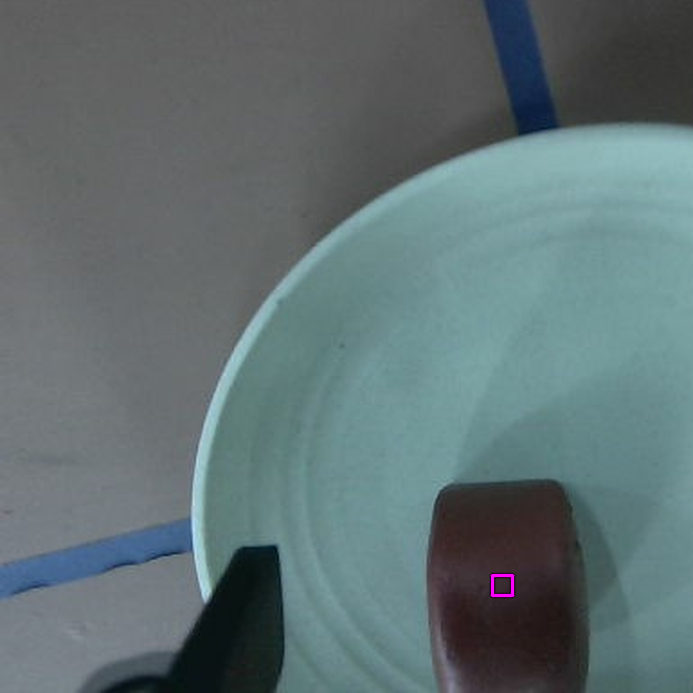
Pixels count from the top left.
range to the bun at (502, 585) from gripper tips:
1.3 inches.
